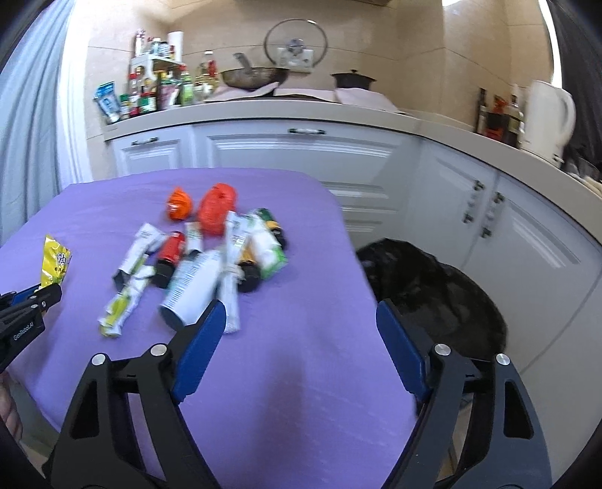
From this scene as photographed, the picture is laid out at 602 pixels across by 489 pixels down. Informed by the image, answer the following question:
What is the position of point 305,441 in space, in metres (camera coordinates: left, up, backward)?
(-0.002, -0.115, -0.098)

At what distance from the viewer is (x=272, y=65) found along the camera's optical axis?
0.970 metres

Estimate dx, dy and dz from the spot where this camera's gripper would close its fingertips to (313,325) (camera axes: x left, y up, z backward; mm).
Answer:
(-8, -28, -44)

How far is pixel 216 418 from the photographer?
0.345 feet

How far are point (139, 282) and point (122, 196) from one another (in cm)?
33.3

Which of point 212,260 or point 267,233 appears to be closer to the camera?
point 212,260

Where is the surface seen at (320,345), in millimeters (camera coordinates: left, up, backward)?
(-13, -75, -157)

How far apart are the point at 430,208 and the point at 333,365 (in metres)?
0.716

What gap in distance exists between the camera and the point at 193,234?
0.254 metres

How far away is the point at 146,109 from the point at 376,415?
1.025 metres

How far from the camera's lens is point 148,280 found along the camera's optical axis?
0.638 ft

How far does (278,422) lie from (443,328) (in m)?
0.360

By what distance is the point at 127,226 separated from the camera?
28.5cm

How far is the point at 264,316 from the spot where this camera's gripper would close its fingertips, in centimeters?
6.3

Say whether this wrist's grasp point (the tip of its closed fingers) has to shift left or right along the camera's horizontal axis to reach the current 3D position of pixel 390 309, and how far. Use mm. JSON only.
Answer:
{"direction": "right", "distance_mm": 39}

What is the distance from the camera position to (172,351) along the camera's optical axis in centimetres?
6.9

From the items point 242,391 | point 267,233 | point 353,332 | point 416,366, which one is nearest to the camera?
point 416,366

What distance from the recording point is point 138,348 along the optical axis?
0.441 ft

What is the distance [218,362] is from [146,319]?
0.080 meters

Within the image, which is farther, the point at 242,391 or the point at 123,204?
the point at 123,204

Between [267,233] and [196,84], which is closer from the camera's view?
[267,233]

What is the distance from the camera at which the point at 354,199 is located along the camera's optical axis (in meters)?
0.849

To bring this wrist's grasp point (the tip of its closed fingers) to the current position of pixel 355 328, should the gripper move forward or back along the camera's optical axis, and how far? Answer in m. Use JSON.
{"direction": "forward", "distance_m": 0.040}

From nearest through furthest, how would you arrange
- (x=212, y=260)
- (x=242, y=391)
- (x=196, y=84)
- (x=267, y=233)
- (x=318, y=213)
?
(x=242, y=391)
(x=212, y=260)
(x=267, y=233)
(x=318, y=213)
(x=196, y=84)

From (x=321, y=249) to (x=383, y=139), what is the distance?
0.642 m

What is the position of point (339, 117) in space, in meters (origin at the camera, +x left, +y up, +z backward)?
(-0.120, 0.401, -0.664)

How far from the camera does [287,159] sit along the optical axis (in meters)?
0.754
